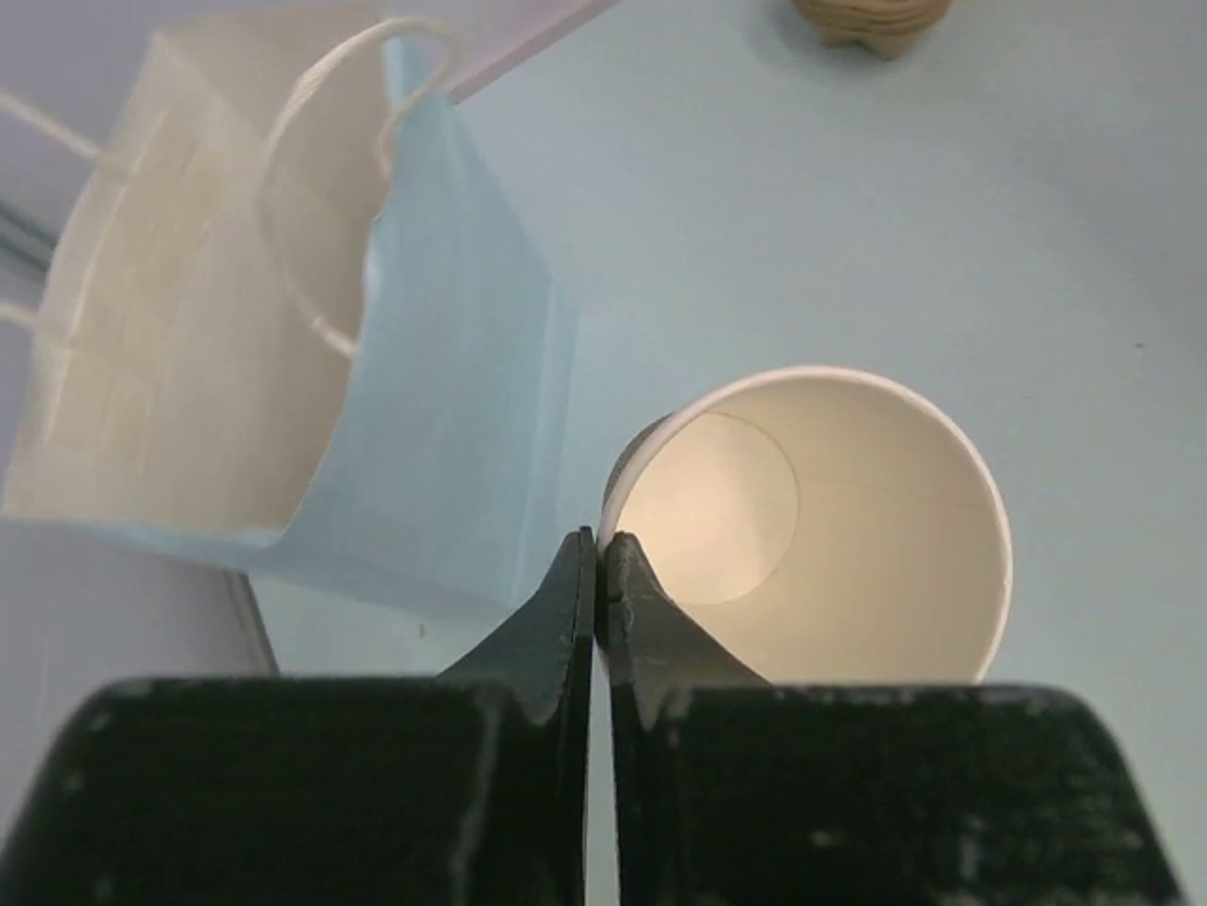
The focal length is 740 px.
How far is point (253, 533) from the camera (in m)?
0.22
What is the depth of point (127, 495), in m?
0.28
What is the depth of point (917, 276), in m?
0.48
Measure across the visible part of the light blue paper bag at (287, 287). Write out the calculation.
True span ≈ 28.4 cm
Endpoints: (64, 241), (572, 347)
Span in the image = √((572 − 64)² + (347 − 241)²) = 519 px
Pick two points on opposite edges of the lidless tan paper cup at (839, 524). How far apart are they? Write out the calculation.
True span ≈ 8.5 cm
Endpoints: (600, 524), (1008, 524)
Span in the image = 1008 − 600 = 408 px
